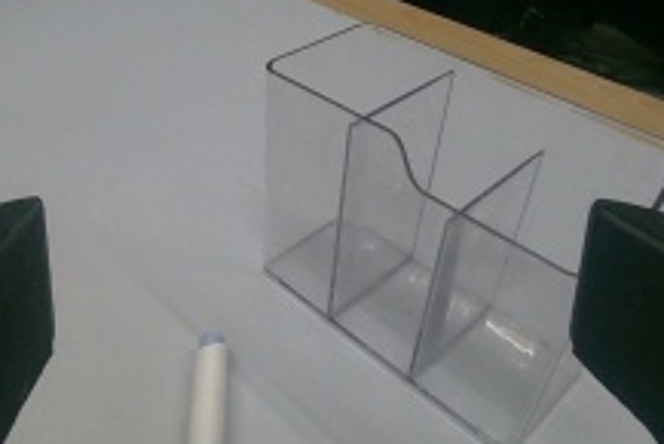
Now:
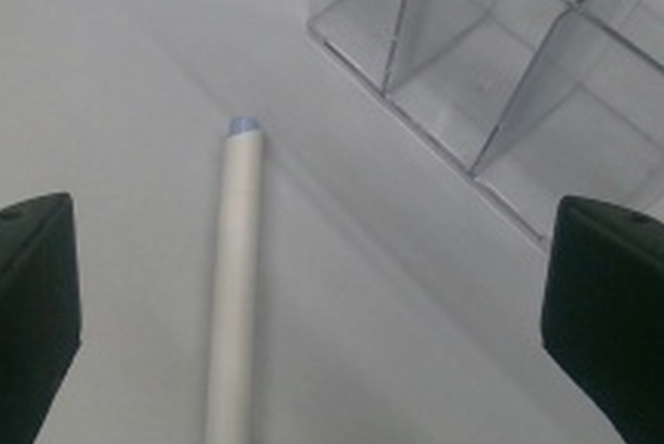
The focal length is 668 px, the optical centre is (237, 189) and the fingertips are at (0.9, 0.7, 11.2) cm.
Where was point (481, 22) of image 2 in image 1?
[405, 264]
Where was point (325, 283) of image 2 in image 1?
out of view
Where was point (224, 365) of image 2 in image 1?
out of view
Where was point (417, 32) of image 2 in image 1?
[352, 266]
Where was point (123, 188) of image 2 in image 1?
[101, 397]
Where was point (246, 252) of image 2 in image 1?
[215, 443]
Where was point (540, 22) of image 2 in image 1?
[438, 230]
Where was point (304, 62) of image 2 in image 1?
[262, 296]
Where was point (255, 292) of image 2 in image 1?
out of view
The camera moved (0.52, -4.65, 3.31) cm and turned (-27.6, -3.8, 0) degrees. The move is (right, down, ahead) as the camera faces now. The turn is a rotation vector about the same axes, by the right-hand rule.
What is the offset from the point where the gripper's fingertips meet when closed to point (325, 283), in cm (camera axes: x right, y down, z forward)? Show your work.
In image 1: out of view, so can't triangulate
Depth ≈ 20.6 cm
Right of the camera = (x - centre x) * depth / focal length = (325 - 237) * 20.6 / 668 = 2.7 cm
Down from the camera = (y - centre y) * depth / focal length = (283 - 189) * 20.6 / 668 = 2.9 cm
From the fingertips = (right, down, depth) - fingertips = (2.7, 2.9, 20.6) - (0.9, 0.7, 11.2) = (1.8, 2.2, 9.4) cm
Would closing now pinch that exact spot? no
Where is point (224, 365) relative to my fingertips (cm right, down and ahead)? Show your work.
In image 1: out of view, so can't triangulate
Depth ≈ 19.0 cm
Right of the camera = (x - centre x) * depth / focal length = (224 - 237) * 19.0 / 668 = -0.4 cm
Down from the camera = (y - centre y) * depth / focal length = (365 - 189) * 19.0 / 668 = 5.0 cm
From the fingertips = (right, down, depth) - fingertips = (-0.4, 5.0, 19.0) - (0.9, 0.7, 11.2) = (-1.3, 4.3, 7.8) cm
Would closing now pinch that exact spot? no
